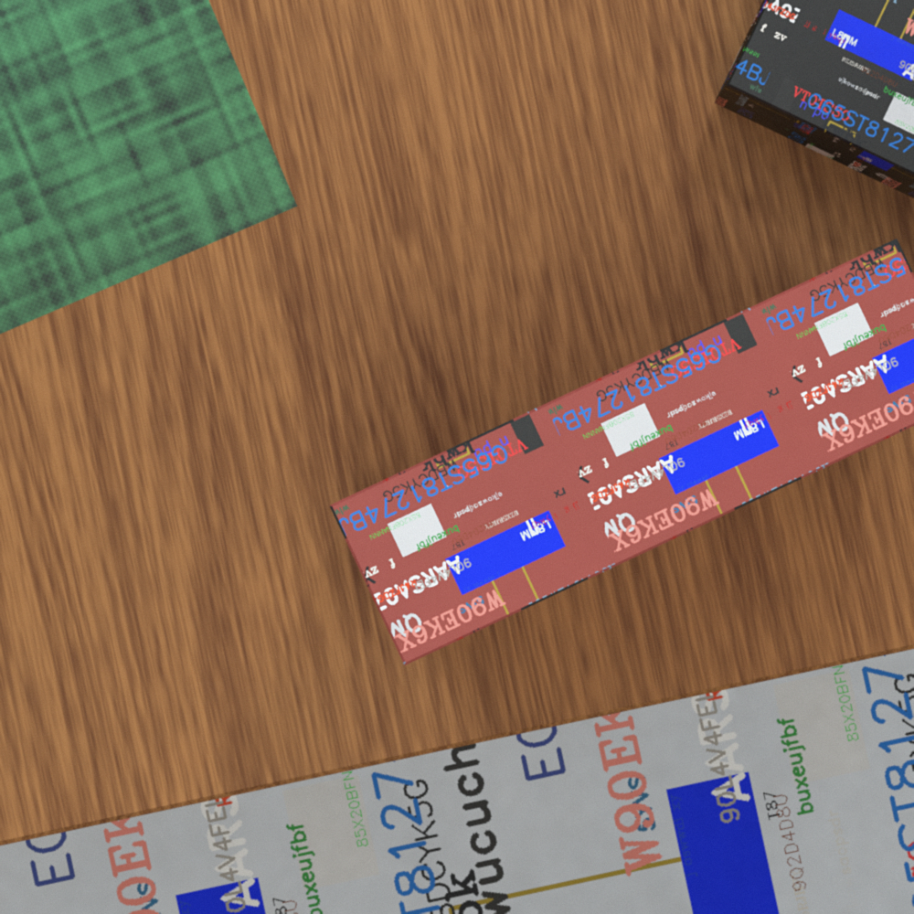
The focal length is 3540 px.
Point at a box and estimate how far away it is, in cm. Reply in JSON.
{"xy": [639, 455], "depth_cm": 114.2}
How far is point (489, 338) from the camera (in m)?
1.40
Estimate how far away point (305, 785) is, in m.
2.16
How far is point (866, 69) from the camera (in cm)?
133.9
